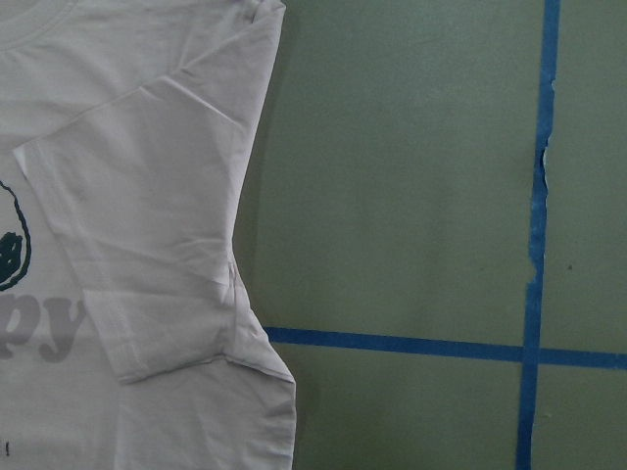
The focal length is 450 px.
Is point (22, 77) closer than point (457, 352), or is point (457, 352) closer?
point (457, 352)

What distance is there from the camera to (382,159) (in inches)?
11.71

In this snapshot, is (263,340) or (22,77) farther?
(22,77)

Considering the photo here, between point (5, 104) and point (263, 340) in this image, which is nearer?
point (263, 340)

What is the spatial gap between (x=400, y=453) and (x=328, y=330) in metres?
0.090

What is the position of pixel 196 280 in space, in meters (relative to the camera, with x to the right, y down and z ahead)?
(-0.077, 0.030, 0.293)

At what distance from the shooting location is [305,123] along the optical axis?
0.988ft

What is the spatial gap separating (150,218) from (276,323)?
10.8cm

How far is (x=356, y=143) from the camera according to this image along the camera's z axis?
0.299 meters

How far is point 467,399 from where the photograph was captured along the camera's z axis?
289 mm

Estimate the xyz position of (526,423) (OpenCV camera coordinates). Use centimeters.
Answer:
(13.4, 12.0, 28.6)

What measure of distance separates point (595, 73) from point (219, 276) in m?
0.276

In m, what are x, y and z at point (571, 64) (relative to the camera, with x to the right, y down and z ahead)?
(0.167, -0.110, 0.294)

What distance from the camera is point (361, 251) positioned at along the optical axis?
0.970 feet

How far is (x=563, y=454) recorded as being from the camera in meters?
0.284

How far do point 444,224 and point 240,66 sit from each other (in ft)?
0.561

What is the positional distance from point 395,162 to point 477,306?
0.107m

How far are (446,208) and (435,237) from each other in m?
0.020

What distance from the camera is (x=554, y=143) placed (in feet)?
0.959

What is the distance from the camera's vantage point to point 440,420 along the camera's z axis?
0.289m

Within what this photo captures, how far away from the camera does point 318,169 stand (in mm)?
299
